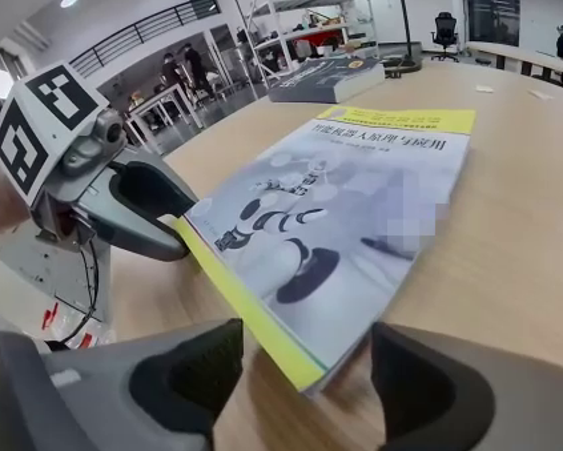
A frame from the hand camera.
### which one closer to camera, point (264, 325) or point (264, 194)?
point (264, 325)

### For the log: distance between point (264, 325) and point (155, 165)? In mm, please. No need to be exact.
around 194 mm

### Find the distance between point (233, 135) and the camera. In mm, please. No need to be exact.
around 421 mm

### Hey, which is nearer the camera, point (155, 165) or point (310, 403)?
point (310, 403)

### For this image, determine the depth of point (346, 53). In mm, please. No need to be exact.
around 2292 mm

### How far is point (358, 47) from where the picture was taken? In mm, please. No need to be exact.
around 2293 mm

